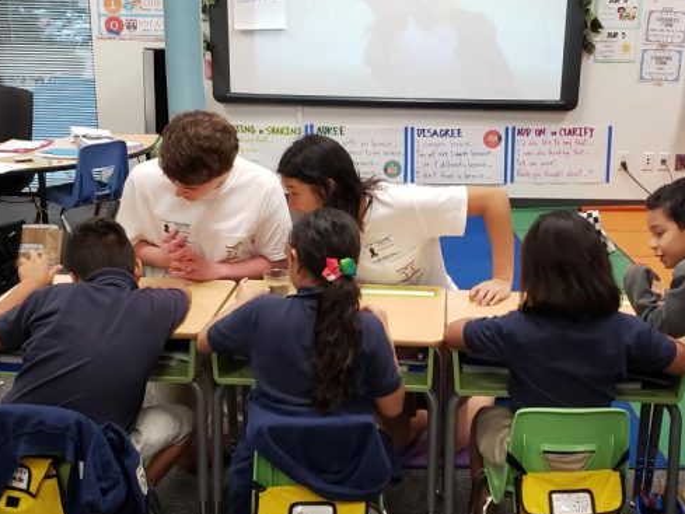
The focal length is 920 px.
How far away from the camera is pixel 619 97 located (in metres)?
5.88

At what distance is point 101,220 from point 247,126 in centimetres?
379

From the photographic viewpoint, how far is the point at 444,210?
8.59 feet

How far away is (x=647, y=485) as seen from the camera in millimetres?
2615

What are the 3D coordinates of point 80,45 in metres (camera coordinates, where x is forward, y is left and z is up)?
(6.47, 1.80, 1.46)

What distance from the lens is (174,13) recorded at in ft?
15.9

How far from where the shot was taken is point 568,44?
224 inches

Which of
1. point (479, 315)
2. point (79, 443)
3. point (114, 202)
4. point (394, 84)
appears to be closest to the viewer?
point (79, 443)

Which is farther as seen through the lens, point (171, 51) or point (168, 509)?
point (171, 51)

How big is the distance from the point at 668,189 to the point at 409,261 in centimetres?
79

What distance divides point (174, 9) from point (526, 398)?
11.2 ft

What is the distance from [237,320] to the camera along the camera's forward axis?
6.84ft

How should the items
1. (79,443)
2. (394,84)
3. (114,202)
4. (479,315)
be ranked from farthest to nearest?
1. (394,84)
2. (114,202)
3. (479,315)
4. (79,443)

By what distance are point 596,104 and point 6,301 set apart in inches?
176

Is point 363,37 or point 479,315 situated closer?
point 479,315

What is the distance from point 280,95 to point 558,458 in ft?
14.0

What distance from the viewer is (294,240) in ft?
6.60

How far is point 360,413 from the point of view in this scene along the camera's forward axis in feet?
6.68

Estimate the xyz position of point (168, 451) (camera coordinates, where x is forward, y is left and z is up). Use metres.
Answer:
(2.44, 0.45, -0.51)

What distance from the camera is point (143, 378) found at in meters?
2.19

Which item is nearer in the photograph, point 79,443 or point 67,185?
point 79,443

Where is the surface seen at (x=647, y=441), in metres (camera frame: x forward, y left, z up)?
(2.56, -0.87, -0.53)

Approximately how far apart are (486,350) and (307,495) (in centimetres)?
51
